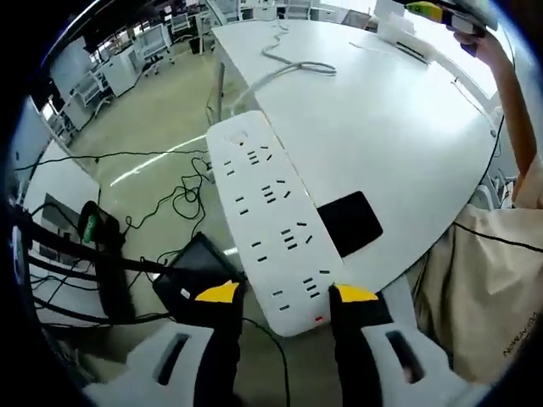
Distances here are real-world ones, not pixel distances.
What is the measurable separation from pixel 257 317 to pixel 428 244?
0.848m

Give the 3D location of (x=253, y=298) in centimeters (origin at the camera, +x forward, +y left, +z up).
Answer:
(79.3, 15.0, -47.4)

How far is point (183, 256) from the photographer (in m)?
0.769

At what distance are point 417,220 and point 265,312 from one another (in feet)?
0.598

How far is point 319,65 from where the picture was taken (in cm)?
28.1

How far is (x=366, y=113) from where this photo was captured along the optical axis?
0.224 metres

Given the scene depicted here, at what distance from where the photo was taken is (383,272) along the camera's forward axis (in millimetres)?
139

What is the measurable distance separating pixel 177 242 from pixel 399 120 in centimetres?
105.9

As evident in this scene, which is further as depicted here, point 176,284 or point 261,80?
point 176,284

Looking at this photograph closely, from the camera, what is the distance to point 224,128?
0.599 ft

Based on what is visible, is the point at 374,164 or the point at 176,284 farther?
the point at 176,284

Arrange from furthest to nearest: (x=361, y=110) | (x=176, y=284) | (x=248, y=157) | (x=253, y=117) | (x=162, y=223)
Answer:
(x=162, y=223) > (x=176, y=284) > (x=361, y=110) > (x=253, y=117) > (x=248, y=157)

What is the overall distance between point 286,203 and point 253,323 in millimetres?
854

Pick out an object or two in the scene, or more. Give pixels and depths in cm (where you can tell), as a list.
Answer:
- table [400,136]: 21.1 cm
- strip [269,218]: 14.4 cm
- red switch [319,320]: 11.2 cm
- cord [284,69]

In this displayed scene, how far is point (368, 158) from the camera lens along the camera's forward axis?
0.615 ft

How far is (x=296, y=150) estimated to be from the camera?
0.186 m

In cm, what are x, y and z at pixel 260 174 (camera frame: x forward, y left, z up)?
(15.9, 2.0, 2.7)

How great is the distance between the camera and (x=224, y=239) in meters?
0.872
